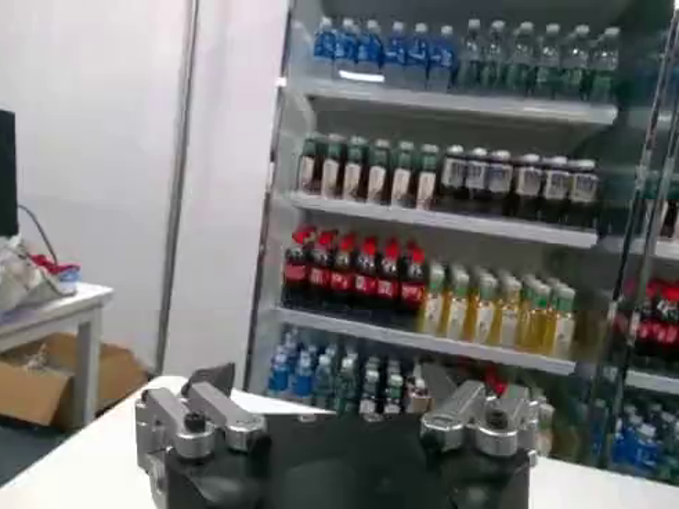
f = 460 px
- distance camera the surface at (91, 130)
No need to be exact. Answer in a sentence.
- It's about 7 ft away.
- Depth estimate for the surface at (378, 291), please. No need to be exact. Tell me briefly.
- 5 ft.
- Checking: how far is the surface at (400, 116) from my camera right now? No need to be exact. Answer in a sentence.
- It's 6 ft away.
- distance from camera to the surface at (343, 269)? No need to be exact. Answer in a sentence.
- I'd say 5 ft.
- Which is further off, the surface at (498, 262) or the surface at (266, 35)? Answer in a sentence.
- I'd go with the surface at (266, 35).
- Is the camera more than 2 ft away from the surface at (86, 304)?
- Yes.
